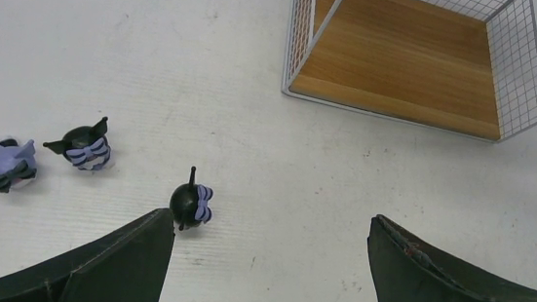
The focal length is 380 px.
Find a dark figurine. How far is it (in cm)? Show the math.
Pixel: (190, 199)
Opposite edges: (170, 206), (212, 189)
Size in pixels = √((212 − 170)² + (206 − 189)²) = 45 px
Actual size ≈ 3.7 cm
Depth = focal length × actual size / size in pixels = 380 × 3.7 / 45 = 31.2 cm
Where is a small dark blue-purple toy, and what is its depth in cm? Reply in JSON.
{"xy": [8, 168], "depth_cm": 29.5}
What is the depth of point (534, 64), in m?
0.573
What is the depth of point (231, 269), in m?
0.360
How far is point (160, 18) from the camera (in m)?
0.410
